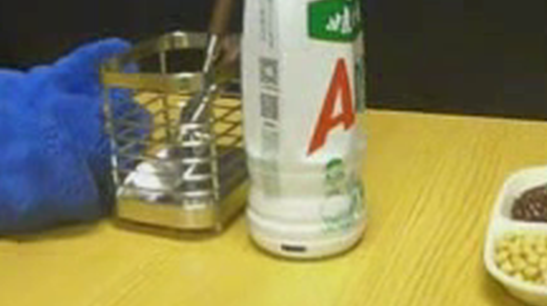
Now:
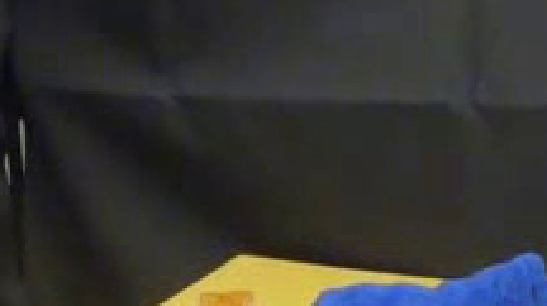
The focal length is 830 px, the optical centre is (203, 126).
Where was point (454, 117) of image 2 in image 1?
out of view
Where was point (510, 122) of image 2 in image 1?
out of view
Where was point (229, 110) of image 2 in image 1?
out of view
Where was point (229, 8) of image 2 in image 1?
out of view
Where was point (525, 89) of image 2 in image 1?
out of view
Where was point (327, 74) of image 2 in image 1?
out of view
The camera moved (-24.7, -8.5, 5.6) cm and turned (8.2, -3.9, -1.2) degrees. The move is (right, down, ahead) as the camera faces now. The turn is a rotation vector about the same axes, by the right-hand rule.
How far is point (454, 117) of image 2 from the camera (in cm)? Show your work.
In image 1: out of view, so can't triangulate
Depth by eye ≈ 72.0 cm
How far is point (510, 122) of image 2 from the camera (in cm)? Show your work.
In image 1: out of view, so can't triangulate
Depth by eye ≈ 69.1 cm
